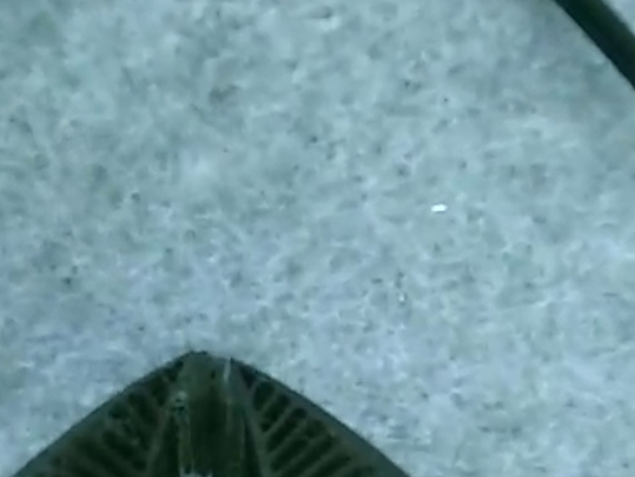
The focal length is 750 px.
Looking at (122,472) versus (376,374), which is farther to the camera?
(376,374)

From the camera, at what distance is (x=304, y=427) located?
0.103m

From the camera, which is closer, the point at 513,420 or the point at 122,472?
the point at 122,472

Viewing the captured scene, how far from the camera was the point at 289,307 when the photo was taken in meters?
0.117

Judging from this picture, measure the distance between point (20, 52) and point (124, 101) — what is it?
0.053 ft

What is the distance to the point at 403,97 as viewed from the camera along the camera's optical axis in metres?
0.112

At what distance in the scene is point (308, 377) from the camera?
119mm

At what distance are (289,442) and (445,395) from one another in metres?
0.032

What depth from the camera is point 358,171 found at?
114 millimetres

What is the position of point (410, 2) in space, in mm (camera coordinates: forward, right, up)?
(110, 13, 34)

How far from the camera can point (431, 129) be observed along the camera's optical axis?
114 millimetres

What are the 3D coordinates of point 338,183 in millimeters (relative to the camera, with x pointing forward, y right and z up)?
(114, 3, 8)

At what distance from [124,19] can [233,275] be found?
0.041 meters

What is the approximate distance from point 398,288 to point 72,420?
2.17 inches

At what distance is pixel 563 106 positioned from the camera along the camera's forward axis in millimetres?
115

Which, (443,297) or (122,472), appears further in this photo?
(443,297)

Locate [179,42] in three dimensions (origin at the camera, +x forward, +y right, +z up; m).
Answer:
(0.108, -0.020, 0.028)

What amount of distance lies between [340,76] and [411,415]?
0.178 ft

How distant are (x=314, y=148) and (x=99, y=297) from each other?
0.131 ft

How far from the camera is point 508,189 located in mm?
116

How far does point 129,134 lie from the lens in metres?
0.110
